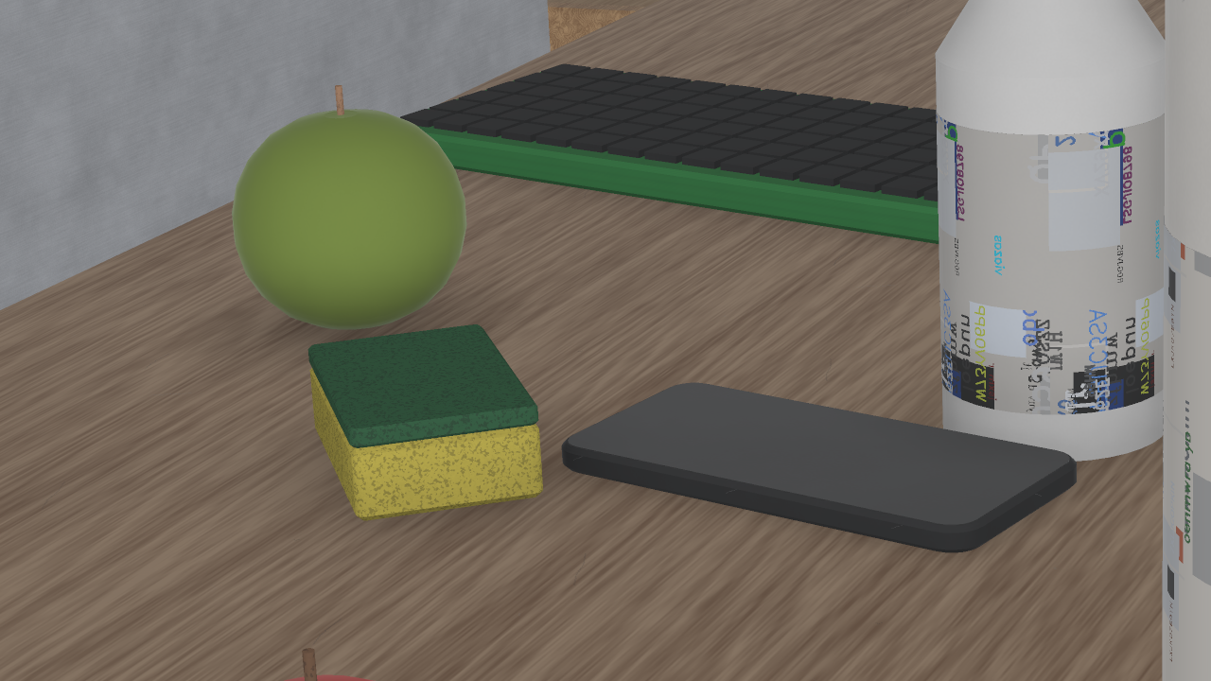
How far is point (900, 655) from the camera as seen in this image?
760mm

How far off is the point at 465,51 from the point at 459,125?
73.0cm

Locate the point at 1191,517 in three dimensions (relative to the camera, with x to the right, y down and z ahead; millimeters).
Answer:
(112, 34, 567)

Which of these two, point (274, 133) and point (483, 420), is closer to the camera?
point (483, 420)

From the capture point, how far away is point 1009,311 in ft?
2.872

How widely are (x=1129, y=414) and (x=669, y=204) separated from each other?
0.333 m

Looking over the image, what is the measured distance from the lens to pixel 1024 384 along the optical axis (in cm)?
88.1

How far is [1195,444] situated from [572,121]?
28.07 inches

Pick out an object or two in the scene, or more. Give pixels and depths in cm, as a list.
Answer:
- phone (823, 465): 87.0 cm

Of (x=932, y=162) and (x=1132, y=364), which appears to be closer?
(x=1132, y=364)

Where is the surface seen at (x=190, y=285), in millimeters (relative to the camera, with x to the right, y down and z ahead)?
(-155, -21, 1112)

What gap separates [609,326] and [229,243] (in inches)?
7.85

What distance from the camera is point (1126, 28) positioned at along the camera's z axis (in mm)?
859

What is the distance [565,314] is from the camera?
3.451 feet

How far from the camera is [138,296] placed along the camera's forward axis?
43.37 inches

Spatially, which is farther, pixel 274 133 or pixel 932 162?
pixel 932 162

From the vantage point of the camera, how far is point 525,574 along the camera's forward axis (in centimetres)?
82.5

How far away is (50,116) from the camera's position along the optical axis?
62.34 inches
